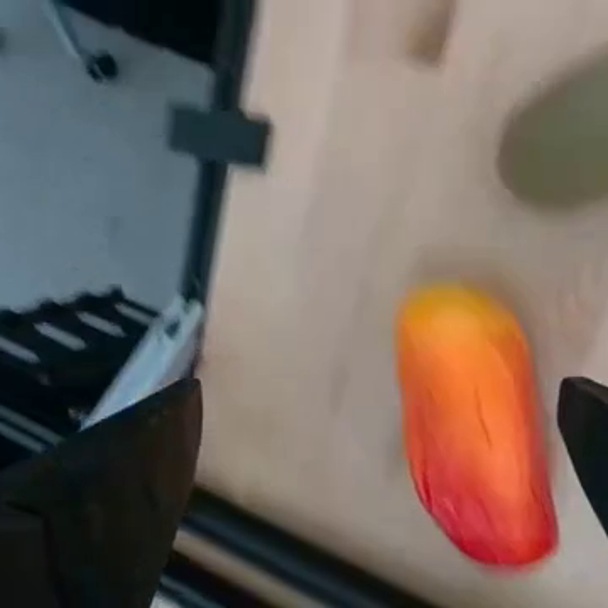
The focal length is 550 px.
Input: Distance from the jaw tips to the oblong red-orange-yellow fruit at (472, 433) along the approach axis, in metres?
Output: 0.069 meters
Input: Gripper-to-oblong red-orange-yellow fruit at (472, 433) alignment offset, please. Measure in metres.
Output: 0.041 meters to the right / 0.054 meters down
